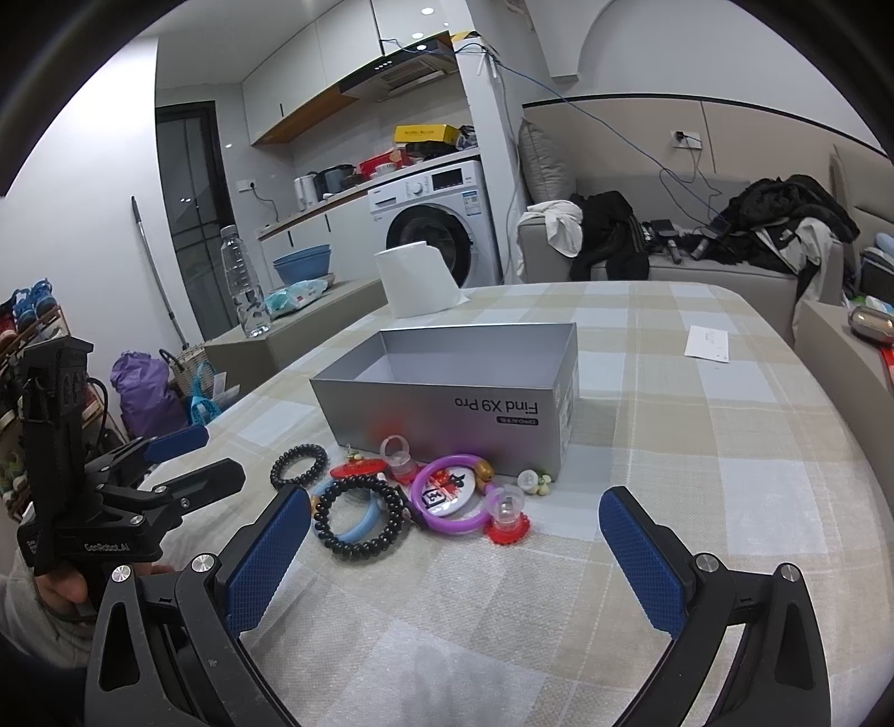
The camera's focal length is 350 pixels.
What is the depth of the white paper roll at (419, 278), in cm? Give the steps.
Physical size ≈ 11.6 cm
Edges: (384, 289), (448, 270)
Size in the image = √((448 − 384)² + (289 − 270)²) = 67 px
Depth = focal length × physical size / size in the image = 350 × 11.6 / 67 = 60.6 cm
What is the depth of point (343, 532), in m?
0.191
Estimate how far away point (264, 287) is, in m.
2.160
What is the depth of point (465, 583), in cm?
14.9
